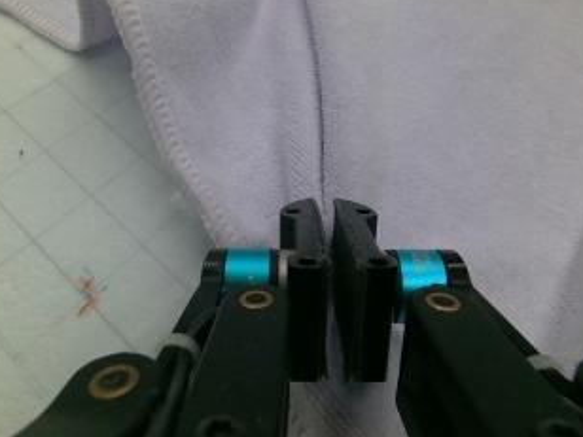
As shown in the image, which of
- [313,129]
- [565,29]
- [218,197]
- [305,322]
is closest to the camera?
[305,322]

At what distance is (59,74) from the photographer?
14.1cm

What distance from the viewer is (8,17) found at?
15.3 centimetres

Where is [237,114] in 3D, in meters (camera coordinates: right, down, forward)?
(-0.016, -0.030, 0.120)

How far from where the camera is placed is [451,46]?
16.5 cm

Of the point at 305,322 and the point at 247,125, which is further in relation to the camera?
the point at 247,125

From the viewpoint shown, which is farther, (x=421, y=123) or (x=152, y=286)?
(x=421, y=123)

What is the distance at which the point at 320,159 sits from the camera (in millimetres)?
120

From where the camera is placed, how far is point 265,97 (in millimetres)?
128

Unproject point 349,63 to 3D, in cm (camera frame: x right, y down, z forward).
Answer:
(2.1, -5.6, 14.7)

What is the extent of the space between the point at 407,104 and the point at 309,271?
0.299ft

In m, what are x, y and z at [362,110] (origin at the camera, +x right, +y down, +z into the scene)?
(0.023, -0.036, 0.136)

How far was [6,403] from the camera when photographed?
0.308ft

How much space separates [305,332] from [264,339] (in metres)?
0.019

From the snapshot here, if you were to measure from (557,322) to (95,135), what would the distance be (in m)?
0.141

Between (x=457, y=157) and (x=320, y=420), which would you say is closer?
(x=320, y=420)

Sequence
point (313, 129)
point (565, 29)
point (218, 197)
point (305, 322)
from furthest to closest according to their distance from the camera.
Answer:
point (565, 29) → point (313, 129) → point (218, 197) → point (305, 322)

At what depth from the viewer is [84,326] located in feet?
0.338

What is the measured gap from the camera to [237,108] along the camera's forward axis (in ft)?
0.395

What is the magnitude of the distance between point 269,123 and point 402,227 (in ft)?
0.160

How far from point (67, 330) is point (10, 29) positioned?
12.0 cm

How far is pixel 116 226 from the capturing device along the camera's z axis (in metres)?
0.116

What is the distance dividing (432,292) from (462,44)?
0.434 feet
